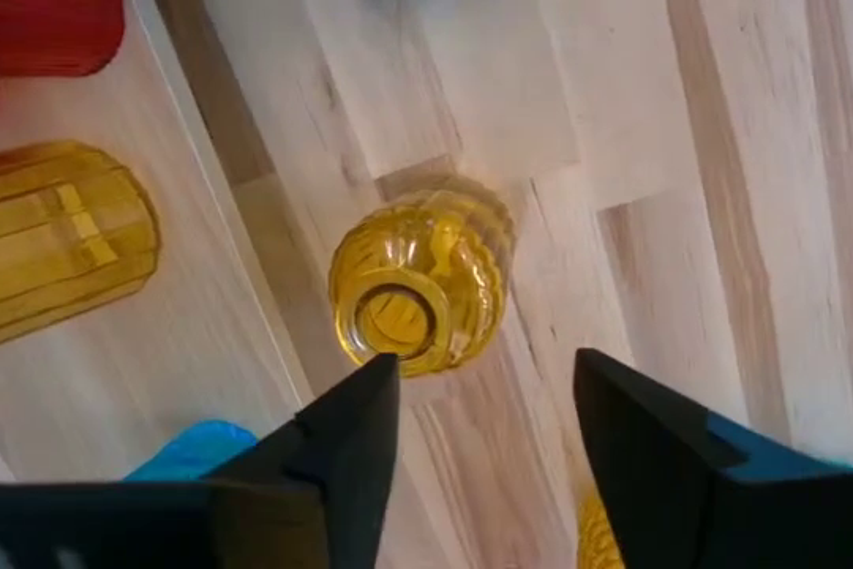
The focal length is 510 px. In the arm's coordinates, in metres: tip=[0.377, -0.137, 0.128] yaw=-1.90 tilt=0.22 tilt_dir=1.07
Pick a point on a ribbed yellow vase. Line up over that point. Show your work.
Ribbed yellow vase: at (409, 301)
Going straight down, the gripper lands at: (526, 235)
Gap right in the image: about -0.028 m
Gap up in the image: about 0.000 m
Image right, in the arm's axes = (cos(yaw), sin(yaw)) = (cos(-1.90), sin(-1.90)) = (-0.323, -0.946)
Image up, in the arm's axes = (-sin(yaw), cos(yaw)) = (0.946, -0.323)
Move = gap right * image right + gap up * image up = -0.028 * (-0.323, -0.946) + 0.000 * (0.946, -0.323) = (0.009, 0.026) m
Target = tip + move = (0.377, -0.137) + (0.009, 0.026) = (0.386, -0.111) m
Distance to move = sqrt(0.009^2 + 0.026^2) = 0.028 m
Lined up before moving (within 0.02 m)? 0.028 >= 0.02, so no
